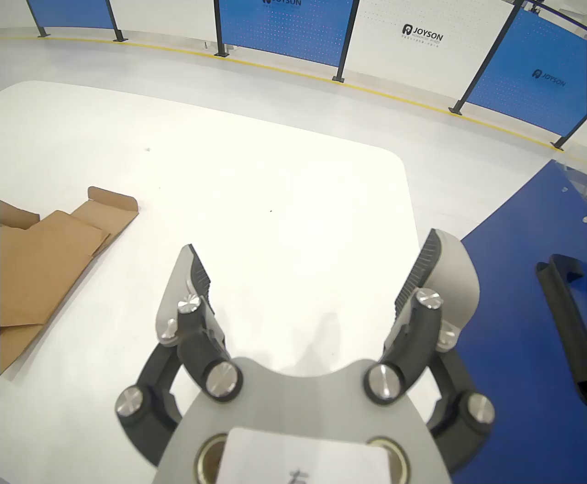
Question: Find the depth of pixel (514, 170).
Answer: Approximately 2037 millimetres

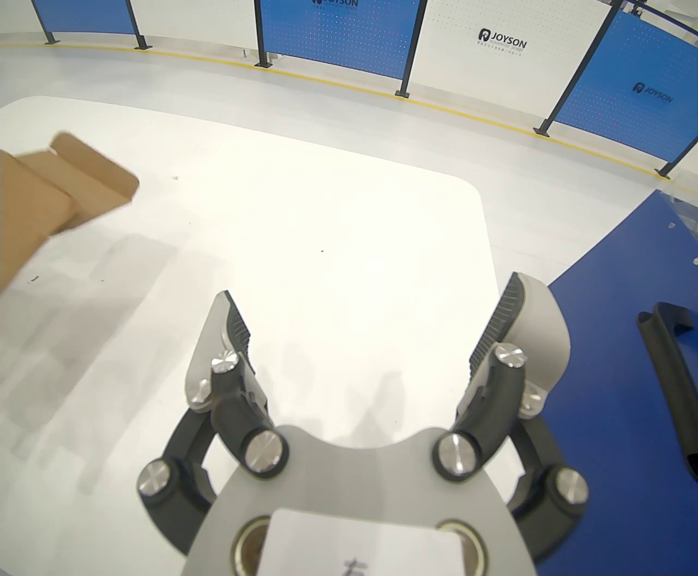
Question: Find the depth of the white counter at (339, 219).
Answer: Approximately 370 millimetres

